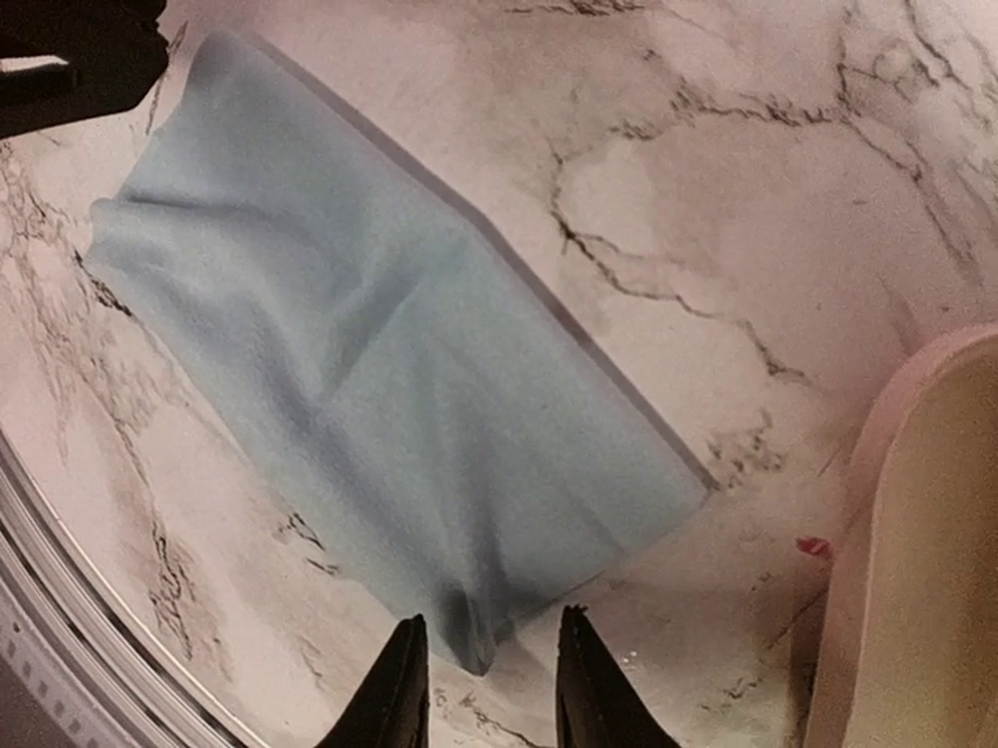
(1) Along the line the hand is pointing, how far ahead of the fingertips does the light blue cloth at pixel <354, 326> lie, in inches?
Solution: 1.2in
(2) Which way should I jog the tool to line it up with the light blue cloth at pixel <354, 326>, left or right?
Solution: Left
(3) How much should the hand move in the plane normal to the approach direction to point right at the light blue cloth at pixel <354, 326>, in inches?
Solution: Left by 1.0in, up by 2.0in
